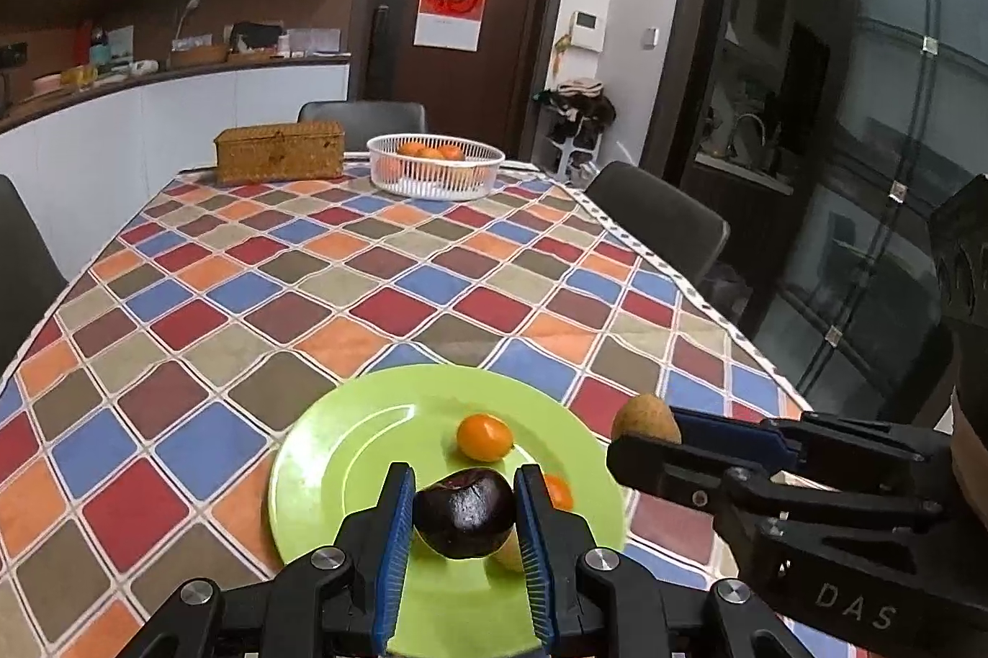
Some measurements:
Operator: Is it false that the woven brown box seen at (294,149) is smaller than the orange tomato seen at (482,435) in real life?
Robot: Yes
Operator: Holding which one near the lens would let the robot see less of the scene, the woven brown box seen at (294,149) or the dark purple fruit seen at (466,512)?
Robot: The woven brown box
